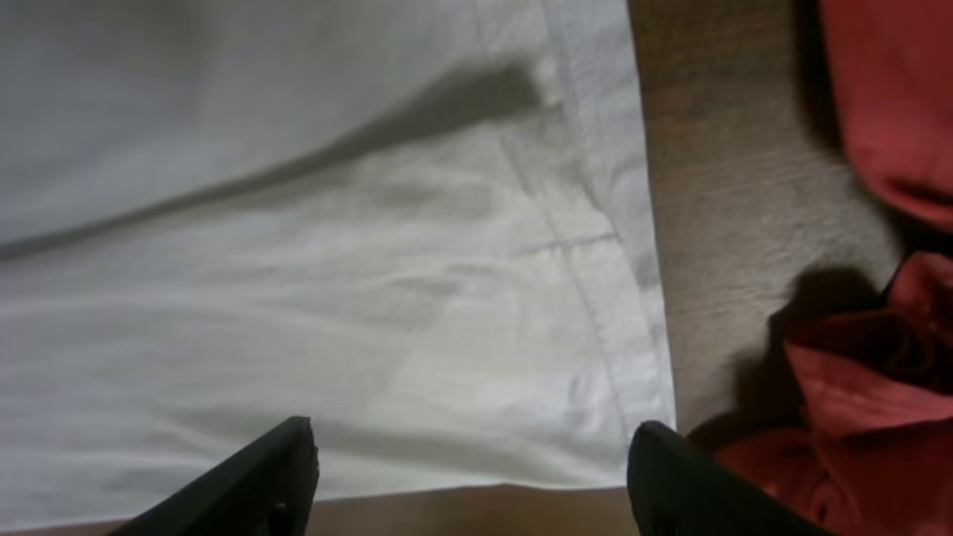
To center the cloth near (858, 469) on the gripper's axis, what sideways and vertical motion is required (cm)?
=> right: 13.8 centimeters, down: 6.6 centimeters
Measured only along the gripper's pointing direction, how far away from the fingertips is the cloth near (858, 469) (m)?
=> approx. 0.054 meters
